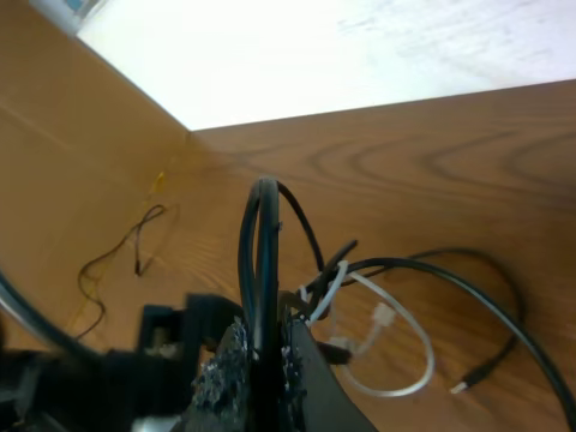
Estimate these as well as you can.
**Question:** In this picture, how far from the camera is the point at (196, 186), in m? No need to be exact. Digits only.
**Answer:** 0.85

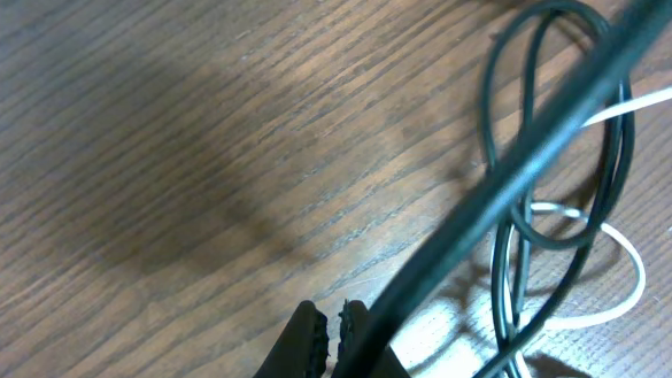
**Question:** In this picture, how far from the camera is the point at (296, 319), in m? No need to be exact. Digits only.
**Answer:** 0.08

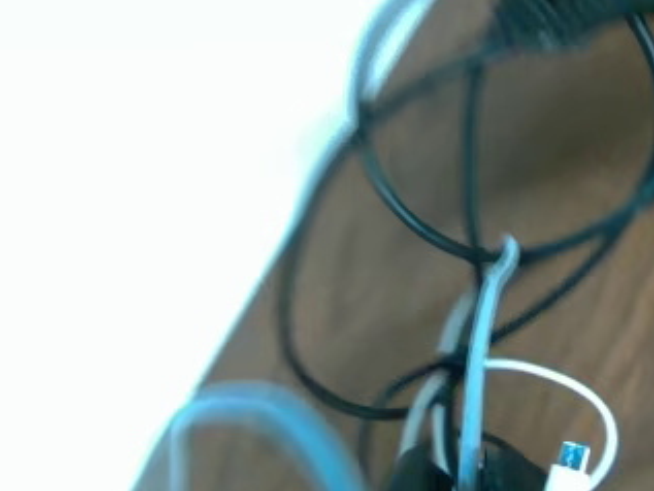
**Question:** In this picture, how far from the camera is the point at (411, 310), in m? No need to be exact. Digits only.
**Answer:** 0.52

